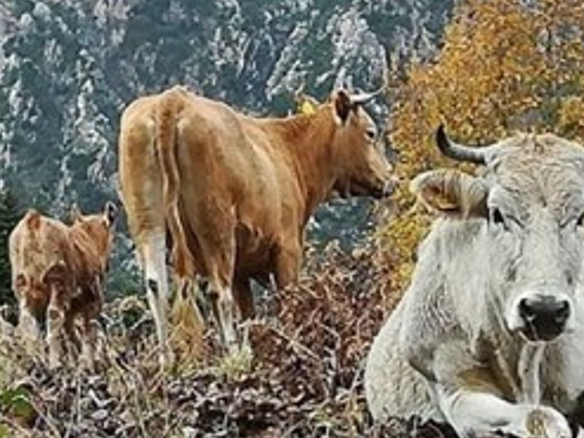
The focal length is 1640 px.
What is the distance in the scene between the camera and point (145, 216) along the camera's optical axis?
36.3 feet

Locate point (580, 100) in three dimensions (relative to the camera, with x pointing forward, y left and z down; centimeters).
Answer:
(3195, -555, -229)

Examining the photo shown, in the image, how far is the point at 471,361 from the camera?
6192 mm

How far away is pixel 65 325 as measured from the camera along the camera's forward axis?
1522 centimetres

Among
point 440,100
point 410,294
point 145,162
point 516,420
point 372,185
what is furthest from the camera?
point 440,100

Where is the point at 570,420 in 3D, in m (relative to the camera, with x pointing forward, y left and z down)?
(6.11, -1.02, 0.74)

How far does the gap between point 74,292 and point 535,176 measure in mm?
10150

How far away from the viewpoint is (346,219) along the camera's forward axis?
206 feet

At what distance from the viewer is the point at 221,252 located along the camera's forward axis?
36.2 ft

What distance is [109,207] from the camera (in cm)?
1903

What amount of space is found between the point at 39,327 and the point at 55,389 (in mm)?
8039

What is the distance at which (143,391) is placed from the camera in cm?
529

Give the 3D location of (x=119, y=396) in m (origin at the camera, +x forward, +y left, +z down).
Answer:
(5.66, 0.60, 0.61)

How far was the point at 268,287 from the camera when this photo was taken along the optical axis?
12.2 metres

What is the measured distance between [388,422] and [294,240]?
21.1 feet

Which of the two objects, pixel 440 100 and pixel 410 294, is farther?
pixel 440 100

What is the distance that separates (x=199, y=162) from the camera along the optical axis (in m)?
10.9

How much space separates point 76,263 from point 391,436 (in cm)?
1113

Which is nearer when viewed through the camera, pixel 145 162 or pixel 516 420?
pixel 516 420

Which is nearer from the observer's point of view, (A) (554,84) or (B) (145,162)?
(B) (145,162)

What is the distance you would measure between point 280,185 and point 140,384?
22.4 feet

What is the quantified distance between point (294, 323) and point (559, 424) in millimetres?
3806

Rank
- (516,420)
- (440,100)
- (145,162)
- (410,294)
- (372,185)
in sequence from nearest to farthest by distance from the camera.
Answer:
(516,420), (410,294), (145,162), (372,185), (440,100)
